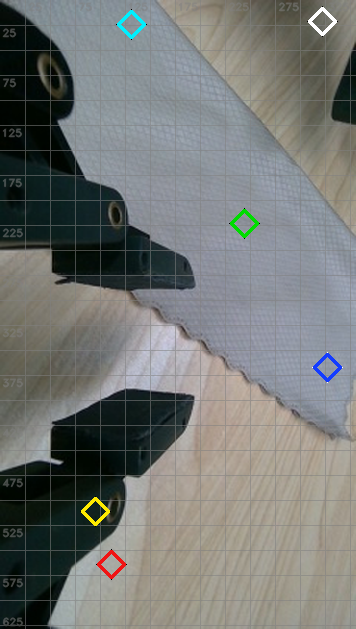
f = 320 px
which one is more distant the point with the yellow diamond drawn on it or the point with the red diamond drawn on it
The point with the red diamond drawn on it
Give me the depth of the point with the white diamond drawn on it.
8.8 inches
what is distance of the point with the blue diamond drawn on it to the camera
7.6 inches
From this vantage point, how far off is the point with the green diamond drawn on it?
6.7 inches
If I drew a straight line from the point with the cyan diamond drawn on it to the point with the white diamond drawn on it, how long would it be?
6.4 inches
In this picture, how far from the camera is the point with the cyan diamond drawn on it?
5.7 inches
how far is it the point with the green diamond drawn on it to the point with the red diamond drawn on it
6.4 inches
